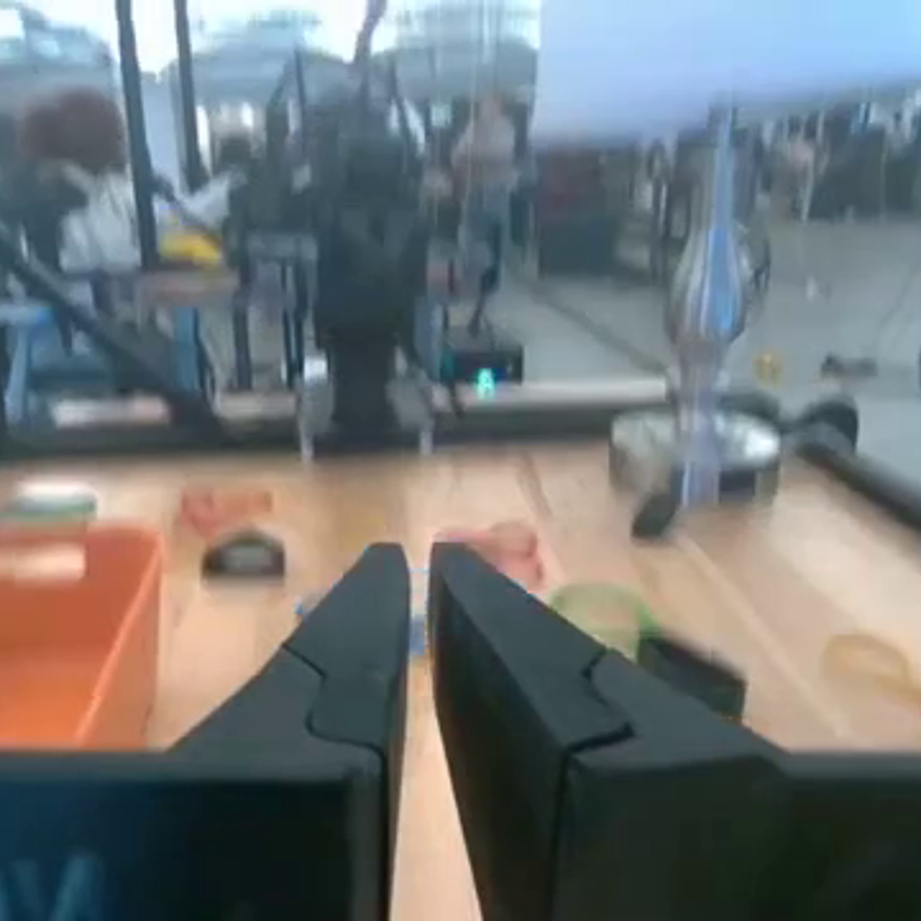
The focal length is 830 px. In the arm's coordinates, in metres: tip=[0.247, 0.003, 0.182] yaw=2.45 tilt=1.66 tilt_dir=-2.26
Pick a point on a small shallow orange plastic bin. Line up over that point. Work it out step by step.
Small shallow orange plastic bin: at (3, 663)
Where the gripper would land: below the picture
Offset right in the picture ≈ -0.196 m
Offset up in the picture ≈ 0.290 m
Picture right, in the arm's axes = (cos(yaw), sin(yaw)) = (cos(2.45), sin(2.45)) = (-0.770, 0.638)
Picture up, in the arm's axes = (-sin(yaw), cos(yaw)) = (-0.638, -0.770)
Move = offset right × picture right + offset up × picture up = -0.196 × (-0.770, 0.638) + 0.290 × (-0.638, -0.770) = (-0.034, -0.348) m
New position = tip + move = (0.247, 0.003) + (-0.034, -0.348) = (0.213, -0.345) m
Length of the move = √((-0.034)² + (-0.348)²) = 0.350 m
Lined up already (within 0.02 m)? 0.350 ≥ 0.02, so no
